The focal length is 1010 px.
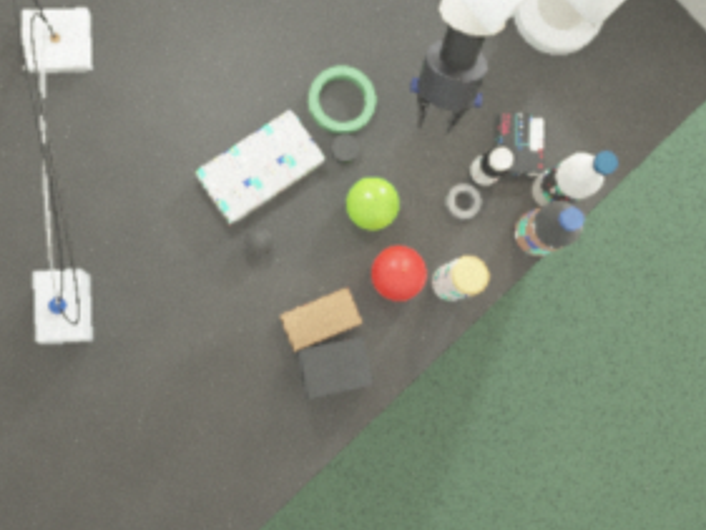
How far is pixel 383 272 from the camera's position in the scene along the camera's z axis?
1.47m

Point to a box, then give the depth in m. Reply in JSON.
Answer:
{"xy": [260, 167], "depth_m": 1.482}

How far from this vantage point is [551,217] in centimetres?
141.8

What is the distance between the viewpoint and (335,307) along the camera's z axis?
1.50m

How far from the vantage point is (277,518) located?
2318 millimetres

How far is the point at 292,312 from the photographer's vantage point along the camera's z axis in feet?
4.88

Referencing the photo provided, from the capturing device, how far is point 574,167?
4.643ft

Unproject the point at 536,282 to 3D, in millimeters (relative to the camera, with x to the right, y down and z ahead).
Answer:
(441, 41, 2447)

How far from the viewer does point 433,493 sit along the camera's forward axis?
2368 mm

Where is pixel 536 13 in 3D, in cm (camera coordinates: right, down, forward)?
(28.7, -39.3, 156.5)

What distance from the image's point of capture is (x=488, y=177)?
58.81 inches
